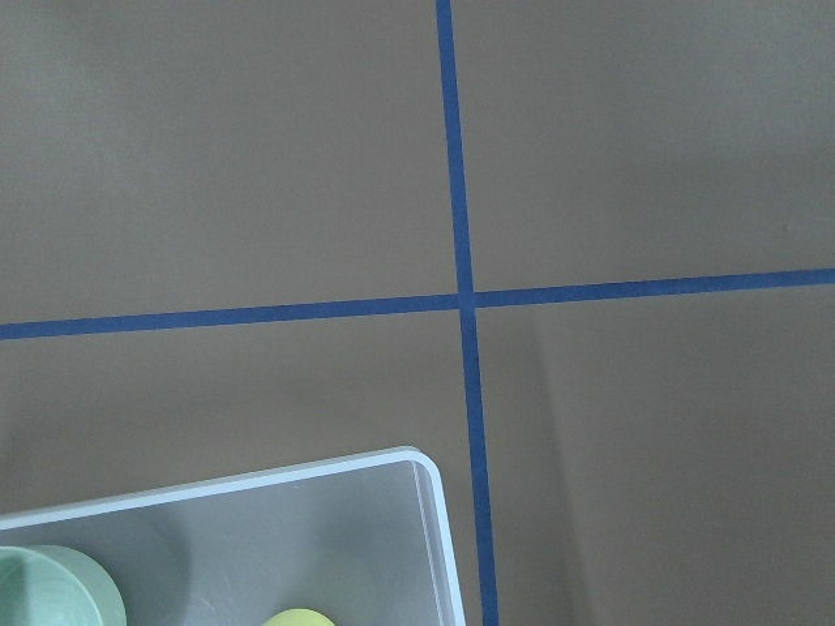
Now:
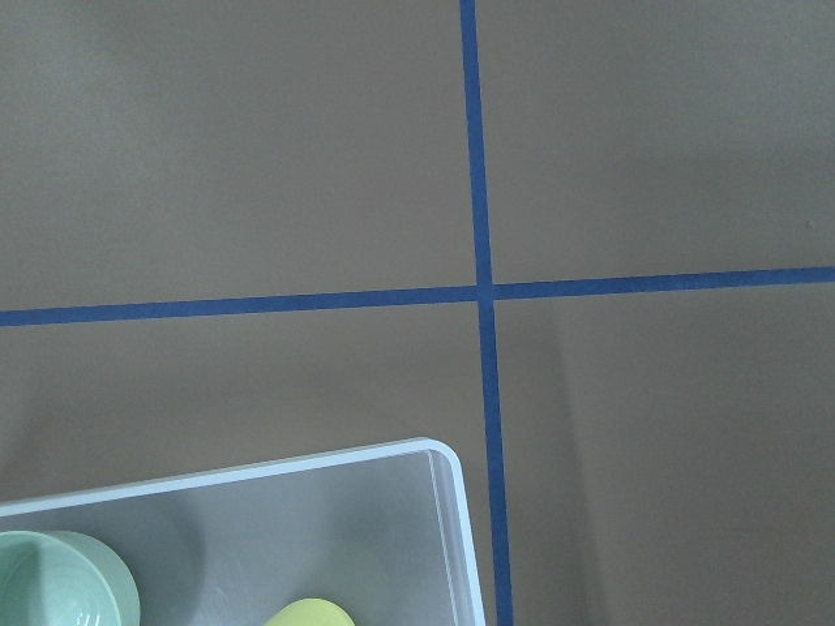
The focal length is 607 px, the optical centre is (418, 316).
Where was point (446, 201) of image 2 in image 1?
[427, 210]
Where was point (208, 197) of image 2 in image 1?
[188, 209]
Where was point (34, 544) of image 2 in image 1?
[19, 559]
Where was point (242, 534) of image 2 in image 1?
[227, 545]
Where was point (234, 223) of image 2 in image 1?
[215, 235]
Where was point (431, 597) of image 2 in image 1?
[417, 605]
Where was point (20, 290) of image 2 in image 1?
[1, 304]
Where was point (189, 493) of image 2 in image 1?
[174, 506]
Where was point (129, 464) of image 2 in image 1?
[114, 478]
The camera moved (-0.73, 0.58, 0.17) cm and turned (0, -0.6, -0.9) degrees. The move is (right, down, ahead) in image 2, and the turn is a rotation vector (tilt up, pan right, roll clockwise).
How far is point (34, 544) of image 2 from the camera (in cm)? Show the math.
Match in image 1: (19, 559)
Lens distortion: small
Corrected for the turn = (19, 559) rotated by (0, 0.6, 0.9) degrees = (24, 551)
Parallax in x = 24 − 34 = -10 px
Pixels from centre = 24 − 418 = -394 px
Depth = (focal length × move right − pixels from centre × move ahead) / parallax = (607 × (-0.73) − (-394) × 0.17) / (-10) = (-443.11 − (-66.98)) / (-10) = -376.13 / (-10) = 37.6 cm
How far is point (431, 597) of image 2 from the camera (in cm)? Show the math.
Match in image 1: (417, 605)
Lens distortion: small
Corrected for the turn = (417, 605) rotated by (0, 0.6, 0.9) degrees = (419, 605)
Parallax in x = 419 − 431 = -12 px
Pixels from centre = 419 − 418 = 1 px
Depth = (focal length × move right − pixels from centre × move ahead) / parallax = (607 × (-0.73) − 1 × 0.17) / (-12) = (-443.11 − 0.17) / (-12) = -443.28 / (-12) = 36.9 cm
